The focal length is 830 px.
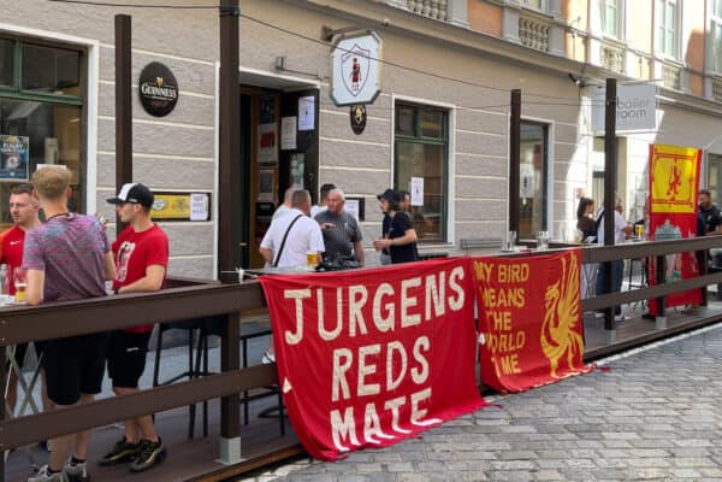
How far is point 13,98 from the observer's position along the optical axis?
25.8 feet

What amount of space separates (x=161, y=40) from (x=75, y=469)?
565 cm

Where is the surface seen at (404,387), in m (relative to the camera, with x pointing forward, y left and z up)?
(5.94, -0.32, -1.05)

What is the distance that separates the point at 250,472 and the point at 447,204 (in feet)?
29.3

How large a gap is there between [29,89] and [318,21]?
414 centimetres

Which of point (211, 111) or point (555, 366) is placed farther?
point (211, 111)

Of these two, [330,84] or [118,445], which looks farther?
[330,84]

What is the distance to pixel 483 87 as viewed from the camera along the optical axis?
1392cm

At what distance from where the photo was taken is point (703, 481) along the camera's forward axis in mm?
4945

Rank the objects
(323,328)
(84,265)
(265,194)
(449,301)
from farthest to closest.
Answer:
(265,194) > (449,301) > (323,328) > (84,265)

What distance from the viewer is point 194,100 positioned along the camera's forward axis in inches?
369

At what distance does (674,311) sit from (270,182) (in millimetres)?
6066

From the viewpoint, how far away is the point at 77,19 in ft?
26.9

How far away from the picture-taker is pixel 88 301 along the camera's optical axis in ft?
13.4

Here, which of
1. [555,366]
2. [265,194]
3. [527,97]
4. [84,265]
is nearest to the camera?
[84,265]

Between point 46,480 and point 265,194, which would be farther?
point 265,194

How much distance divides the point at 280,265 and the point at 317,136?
360cm

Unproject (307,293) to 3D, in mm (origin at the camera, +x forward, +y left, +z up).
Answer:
(5246, 340, -332)

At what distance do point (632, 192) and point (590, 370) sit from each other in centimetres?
1144

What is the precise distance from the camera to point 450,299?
6441 mm

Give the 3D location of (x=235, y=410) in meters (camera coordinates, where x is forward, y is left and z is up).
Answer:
(4.99, 0.76, -1.02)

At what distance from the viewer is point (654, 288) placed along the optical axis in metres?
9.77

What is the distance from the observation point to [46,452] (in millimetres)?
5207
